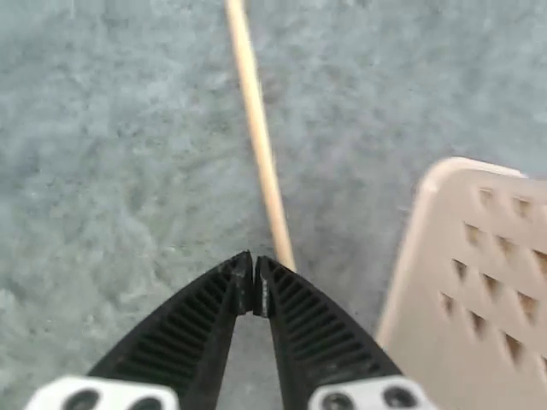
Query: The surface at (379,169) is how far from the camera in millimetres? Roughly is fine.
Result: 165 millimeters
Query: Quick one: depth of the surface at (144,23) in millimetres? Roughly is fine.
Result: 121 millimeters
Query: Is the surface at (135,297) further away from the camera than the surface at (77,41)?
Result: yep
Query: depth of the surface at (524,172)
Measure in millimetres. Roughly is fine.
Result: 194 millimeters
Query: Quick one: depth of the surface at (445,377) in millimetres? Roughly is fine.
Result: 142 millimeters
